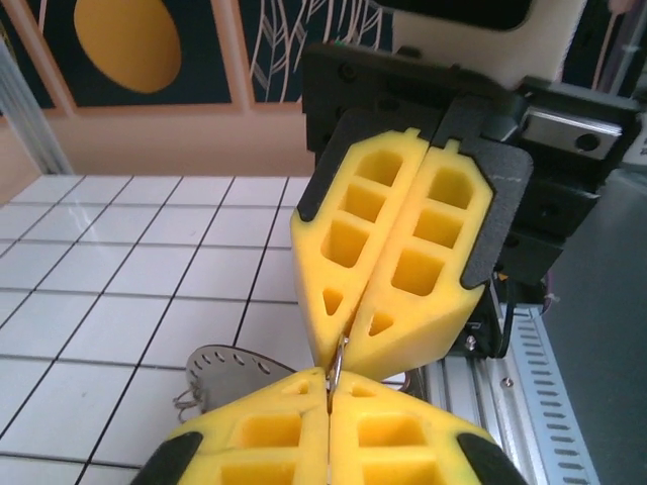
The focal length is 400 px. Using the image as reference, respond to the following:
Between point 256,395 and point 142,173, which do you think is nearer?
point 256,395

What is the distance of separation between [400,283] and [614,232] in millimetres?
584

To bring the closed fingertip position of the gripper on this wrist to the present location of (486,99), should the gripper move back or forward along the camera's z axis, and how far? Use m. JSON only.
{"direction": "forward", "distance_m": 0.018}

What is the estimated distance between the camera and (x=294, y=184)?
2.281 feet

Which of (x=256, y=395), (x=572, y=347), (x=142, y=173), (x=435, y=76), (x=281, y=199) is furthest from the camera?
(x=142, y=173)

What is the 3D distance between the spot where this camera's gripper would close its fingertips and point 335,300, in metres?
0.021

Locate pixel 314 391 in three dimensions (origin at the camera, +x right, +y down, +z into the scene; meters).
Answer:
(-0.001, 0.029, 0.079)

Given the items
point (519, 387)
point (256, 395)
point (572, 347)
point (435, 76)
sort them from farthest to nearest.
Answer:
1. point (572, 347)
2. point (519, 387)
3. point (435, 76)
4. point (256, 395)

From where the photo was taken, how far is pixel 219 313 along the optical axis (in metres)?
0.482

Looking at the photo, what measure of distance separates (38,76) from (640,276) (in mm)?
994

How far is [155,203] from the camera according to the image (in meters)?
0.677

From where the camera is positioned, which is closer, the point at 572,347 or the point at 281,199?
the point at 572,347

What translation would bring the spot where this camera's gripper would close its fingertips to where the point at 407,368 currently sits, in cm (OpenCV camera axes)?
(2.2, -0.1, 1.4)

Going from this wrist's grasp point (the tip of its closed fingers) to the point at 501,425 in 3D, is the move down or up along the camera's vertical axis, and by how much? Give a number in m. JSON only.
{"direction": "down", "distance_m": 0.130}

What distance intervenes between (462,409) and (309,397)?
1.145 feet

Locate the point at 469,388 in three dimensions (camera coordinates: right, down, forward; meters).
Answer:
(0.145, 0.141, 0.389)

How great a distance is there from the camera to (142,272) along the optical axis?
1.794 feet

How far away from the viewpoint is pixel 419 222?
0.104m

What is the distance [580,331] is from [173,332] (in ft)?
1.491

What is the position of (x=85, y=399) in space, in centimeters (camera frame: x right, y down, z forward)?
(-24.2, 15.8, 40.5)

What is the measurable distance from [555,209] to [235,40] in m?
0.640

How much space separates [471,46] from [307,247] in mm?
77

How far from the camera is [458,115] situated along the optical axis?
0.110 metres

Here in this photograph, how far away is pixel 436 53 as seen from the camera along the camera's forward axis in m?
0.126

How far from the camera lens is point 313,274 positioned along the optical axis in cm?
9.9

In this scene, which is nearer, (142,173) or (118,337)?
(118,337)

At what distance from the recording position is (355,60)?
0.123 m
